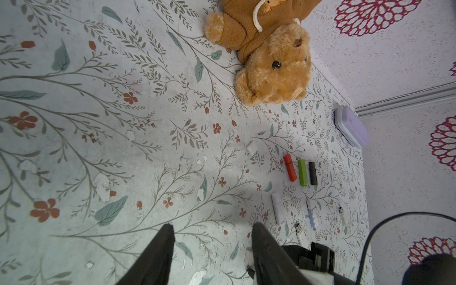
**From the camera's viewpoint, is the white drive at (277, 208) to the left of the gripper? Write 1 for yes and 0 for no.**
0

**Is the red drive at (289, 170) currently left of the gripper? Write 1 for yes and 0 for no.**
0

